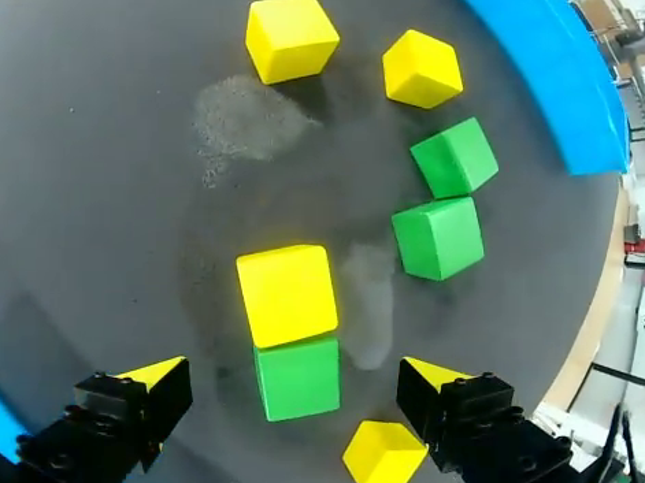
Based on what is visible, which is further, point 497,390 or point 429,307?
point 429,307

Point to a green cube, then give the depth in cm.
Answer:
(299, 375), 9.3 cm

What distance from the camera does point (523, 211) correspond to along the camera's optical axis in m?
0.17

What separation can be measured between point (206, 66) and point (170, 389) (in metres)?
0.14

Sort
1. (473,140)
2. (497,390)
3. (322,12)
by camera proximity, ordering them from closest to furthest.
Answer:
1. (497,390)
2. (322,12)
3. (473,140)

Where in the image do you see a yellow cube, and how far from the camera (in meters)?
(288, 293), 0.091 meters

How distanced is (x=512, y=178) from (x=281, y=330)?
0.17 metres

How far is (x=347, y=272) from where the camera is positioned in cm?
12.8

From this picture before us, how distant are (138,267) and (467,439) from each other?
130mm

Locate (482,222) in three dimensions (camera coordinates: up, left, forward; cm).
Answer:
(1.3, -9.4, 15.2)

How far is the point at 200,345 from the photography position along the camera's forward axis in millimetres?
109

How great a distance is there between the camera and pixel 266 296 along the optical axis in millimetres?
89

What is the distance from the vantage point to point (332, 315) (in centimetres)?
9.5

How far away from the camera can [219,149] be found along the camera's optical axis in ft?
0.37

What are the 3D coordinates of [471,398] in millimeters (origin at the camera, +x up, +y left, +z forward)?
(-42, -42, 63)

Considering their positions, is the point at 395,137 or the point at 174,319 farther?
the point at 395,137

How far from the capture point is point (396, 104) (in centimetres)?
13.6

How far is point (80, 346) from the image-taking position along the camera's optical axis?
0.09 m

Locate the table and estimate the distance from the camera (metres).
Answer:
(91,148), 0.094 metres

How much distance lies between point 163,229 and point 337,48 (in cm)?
12.3
